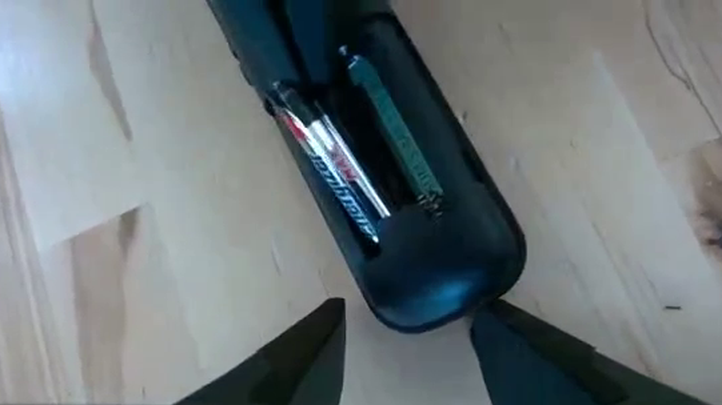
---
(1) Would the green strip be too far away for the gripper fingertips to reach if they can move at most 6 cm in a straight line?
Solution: No.
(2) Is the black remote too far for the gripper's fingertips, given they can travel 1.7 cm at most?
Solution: Yes.
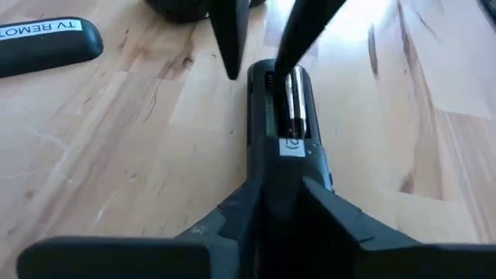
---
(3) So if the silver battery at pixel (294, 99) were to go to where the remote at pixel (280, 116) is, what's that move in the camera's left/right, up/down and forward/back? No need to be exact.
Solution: Left: 1 cm, then down: 1 cm, then back: 0 cm.
